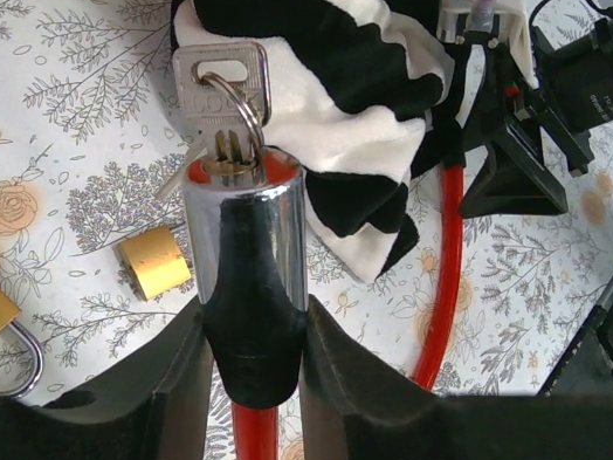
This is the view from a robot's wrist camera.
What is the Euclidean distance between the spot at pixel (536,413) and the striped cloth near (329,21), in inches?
~10.9 inches

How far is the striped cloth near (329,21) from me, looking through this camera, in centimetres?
~28.1 centimetres

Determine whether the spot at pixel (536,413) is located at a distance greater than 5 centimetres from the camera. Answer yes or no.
no

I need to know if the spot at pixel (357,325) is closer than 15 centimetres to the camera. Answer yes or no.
no

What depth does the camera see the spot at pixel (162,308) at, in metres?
~0.296 metres

